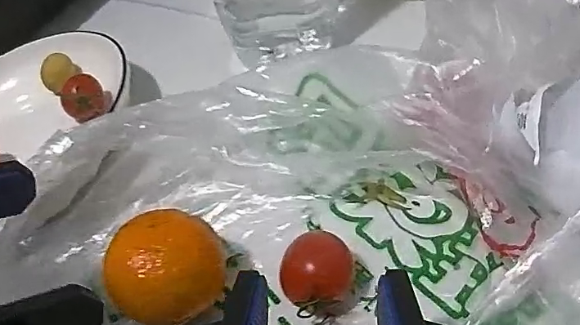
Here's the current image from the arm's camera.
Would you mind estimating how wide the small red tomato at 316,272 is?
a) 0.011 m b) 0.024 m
b
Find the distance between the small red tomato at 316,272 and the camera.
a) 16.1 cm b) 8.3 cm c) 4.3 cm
a
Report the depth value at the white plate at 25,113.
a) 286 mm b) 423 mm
a
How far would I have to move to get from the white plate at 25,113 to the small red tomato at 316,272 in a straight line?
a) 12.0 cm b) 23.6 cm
b
